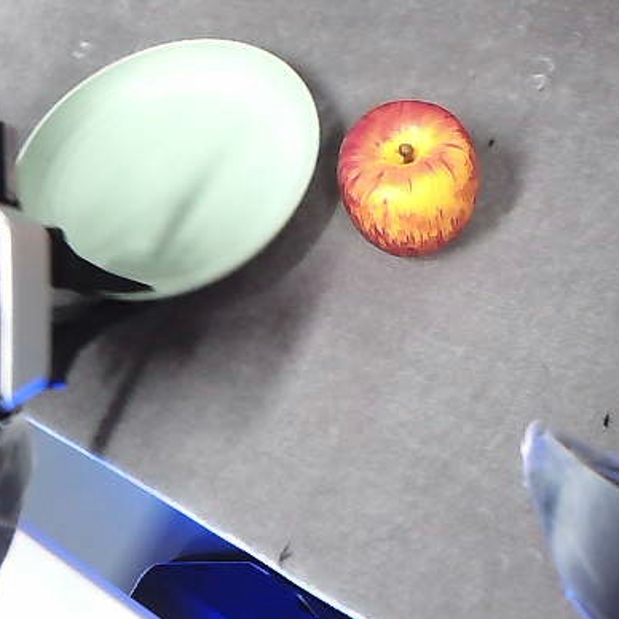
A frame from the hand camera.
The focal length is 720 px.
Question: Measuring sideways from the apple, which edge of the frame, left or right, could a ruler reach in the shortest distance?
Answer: right

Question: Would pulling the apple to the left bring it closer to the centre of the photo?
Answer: yes

